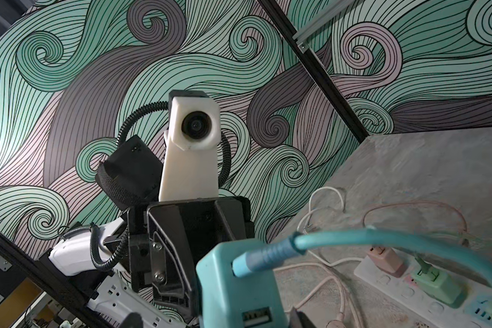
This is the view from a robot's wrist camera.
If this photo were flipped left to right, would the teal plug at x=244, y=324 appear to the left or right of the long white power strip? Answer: right
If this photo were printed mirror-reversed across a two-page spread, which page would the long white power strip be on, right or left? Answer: left
